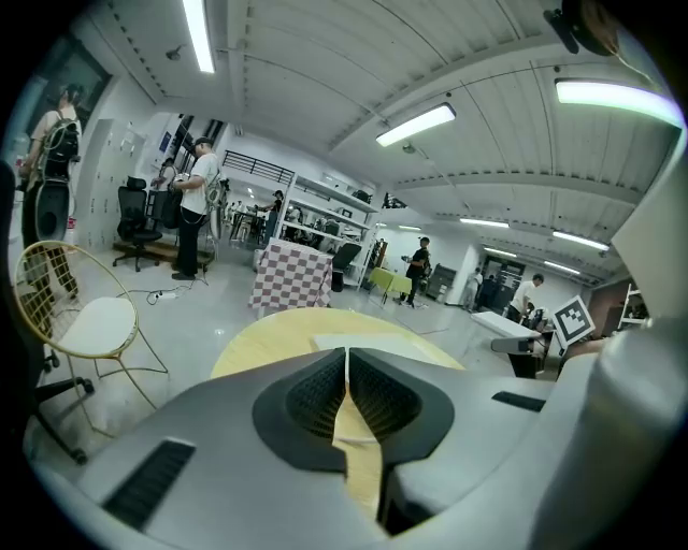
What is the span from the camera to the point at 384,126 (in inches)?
79.40

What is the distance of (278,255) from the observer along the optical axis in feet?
4.45

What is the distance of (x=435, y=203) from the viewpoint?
13.522ft

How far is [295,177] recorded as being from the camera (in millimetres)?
2409

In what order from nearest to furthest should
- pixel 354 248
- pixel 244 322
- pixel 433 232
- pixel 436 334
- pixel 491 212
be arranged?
pixel 244 322 → pixel 354 248 → pixel 436 334 → pixel 491 212 → pixel 433 232

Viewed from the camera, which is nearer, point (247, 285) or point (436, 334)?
point (247, 285)

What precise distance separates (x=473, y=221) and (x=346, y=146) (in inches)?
135.40

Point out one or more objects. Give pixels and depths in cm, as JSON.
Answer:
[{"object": "bag", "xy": [370, 339], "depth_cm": 37.8}]

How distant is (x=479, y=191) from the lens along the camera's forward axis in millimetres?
2634

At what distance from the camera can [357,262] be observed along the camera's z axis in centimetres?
391.9

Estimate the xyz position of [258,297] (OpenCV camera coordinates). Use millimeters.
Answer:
(-775, 237, 1346)

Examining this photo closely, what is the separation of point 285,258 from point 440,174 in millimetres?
3443

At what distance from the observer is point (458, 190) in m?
2.99

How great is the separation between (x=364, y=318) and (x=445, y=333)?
2.86 meters

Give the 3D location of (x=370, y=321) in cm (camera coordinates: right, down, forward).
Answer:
(8.5, 17.3, 53.0)

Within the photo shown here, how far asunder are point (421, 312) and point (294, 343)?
149.14 inches

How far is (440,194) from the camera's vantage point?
11.598 ft

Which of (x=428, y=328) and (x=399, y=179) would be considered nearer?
(x=428, y=328)
